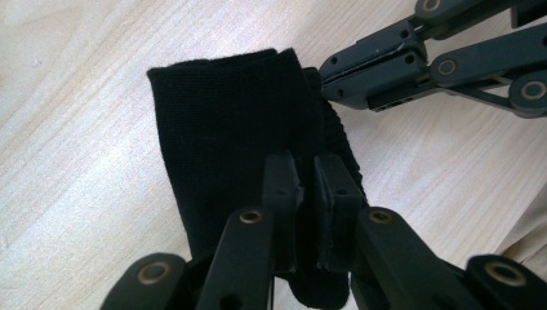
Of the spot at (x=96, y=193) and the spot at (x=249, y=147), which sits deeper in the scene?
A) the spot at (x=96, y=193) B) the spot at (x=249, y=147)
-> A
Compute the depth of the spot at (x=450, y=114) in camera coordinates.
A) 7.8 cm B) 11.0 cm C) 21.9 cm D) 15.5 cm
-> D
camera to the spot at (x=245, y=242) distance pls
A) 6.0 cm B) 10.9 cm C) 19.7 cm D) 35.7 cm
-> A
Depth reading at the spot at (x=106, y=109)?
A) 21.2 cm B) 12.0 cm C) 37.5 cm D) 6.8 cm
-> B
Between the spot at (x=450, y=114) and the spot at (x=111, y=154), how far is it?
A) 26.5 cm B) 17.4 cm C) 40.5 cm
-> B
